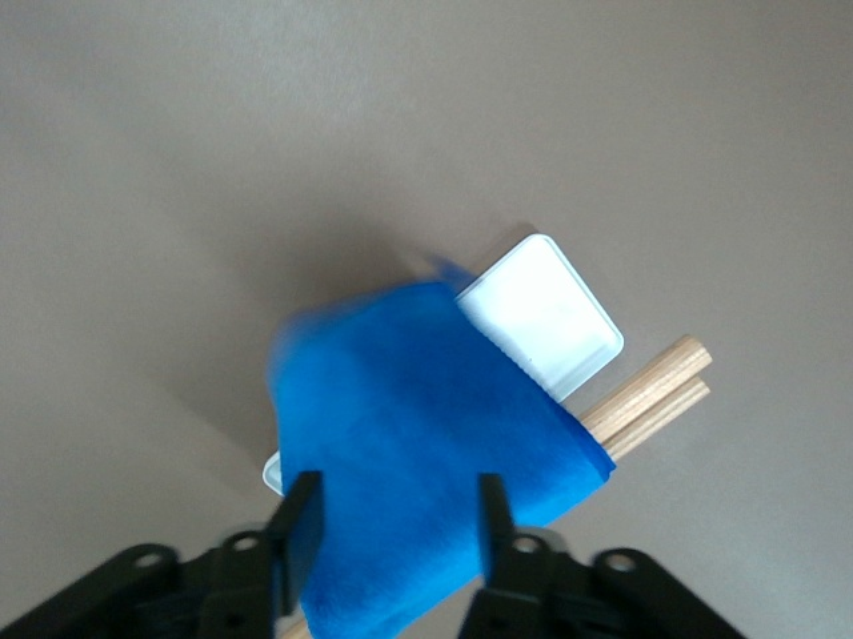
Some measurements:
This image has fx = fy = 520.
1. Need to align with the towel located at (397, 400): what's my horizontal and vertical correction?
left 0.3 cm and up 2.8 cm
2. How far must you still advance to be level with the towel?
approximately 4.7 cm
